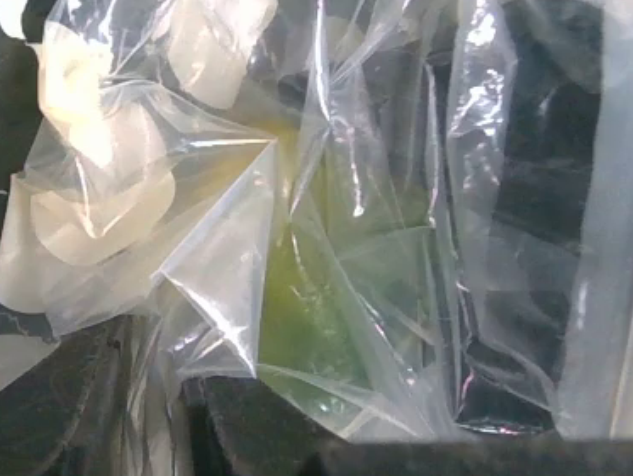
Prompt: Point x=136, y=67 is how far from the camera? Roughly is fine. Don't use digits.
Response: fourteen centimetres

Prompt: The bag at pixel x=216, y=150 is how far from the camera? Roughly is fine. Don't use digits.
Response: fourteen centimetres

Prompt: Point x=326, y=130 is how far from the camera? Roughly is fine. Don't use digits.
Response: fifteen centimetres

